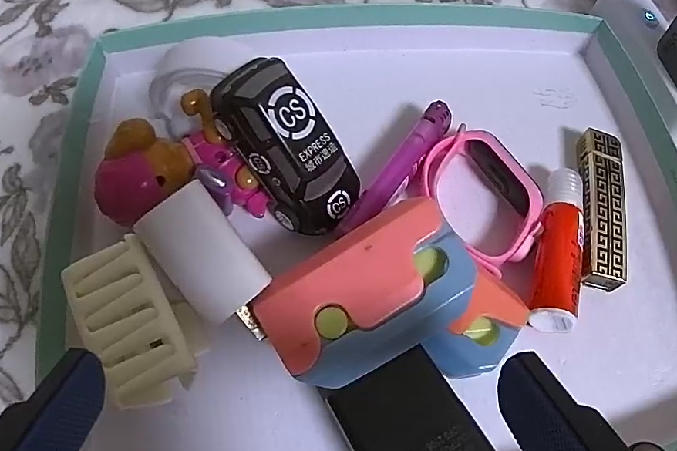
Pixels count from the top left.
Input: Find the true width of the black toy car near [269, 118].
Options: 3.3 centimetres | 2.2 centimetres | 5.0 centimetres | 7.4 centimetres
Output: 3.3 centimetres
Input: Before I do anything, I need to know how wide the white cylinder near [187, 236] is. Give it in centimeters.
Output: 2.6 centimetres.
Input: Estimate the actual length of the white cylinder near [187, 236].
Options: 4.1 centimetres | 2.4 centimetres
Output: 4.1 centimetres
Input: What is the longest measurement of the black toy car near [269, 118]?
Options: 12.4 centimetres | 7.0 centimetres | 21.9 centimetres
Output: 7.0 centimetres
